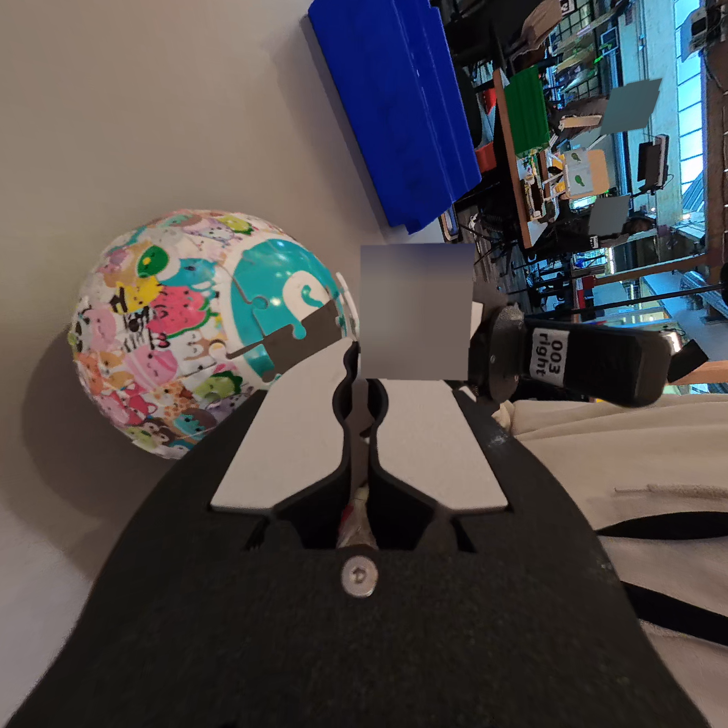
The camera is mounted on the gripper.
<question>Farther one, the ball at <204, 331> or the spot at <308, 676>? Reply in plain English.</question>
<answer>That would be the ball at <204, 331>.</answer>
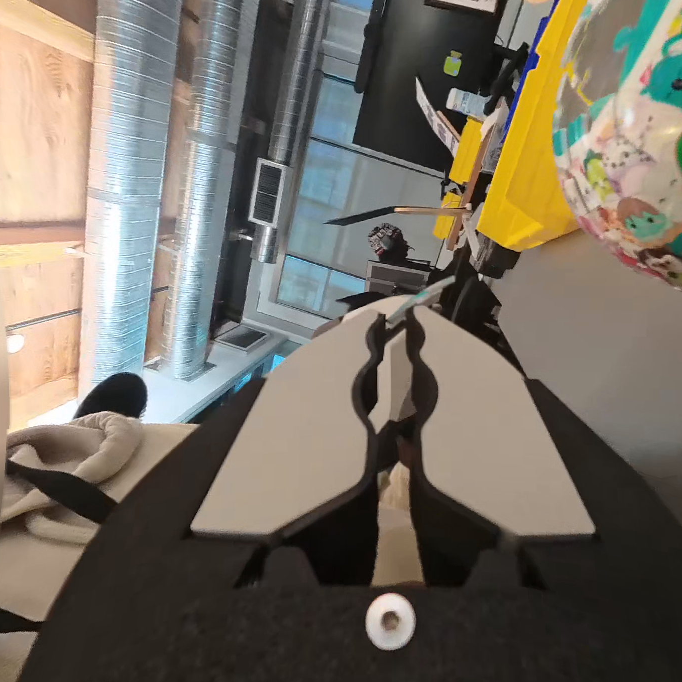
<question>Farther one, the yellow bin at <535, 152> or the spot at <451, 306>? Reply in plain English.</question>
<answer>That would be the spot at <451, 306>.</answer>
